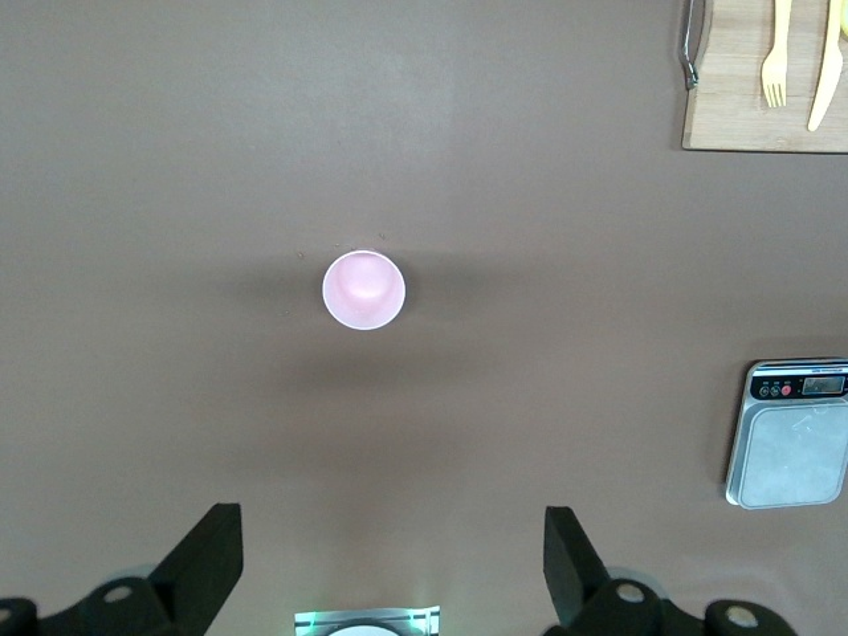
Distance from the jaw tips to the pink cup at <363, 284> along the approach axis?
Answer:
Around 395 mm
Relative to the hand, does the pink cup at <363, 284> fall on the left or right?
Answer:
Left
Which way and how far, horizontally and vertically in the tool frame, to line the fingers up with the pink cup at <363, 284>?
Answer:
59 mm to the left and 70 mm up
